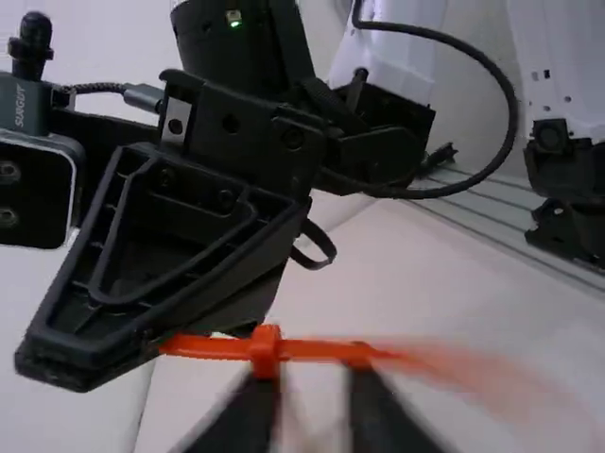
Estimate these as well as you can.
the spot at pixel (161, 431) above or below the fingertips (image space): below
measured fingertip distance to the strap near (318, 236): 3.5 inches
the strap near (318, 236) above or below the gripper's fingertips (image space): above
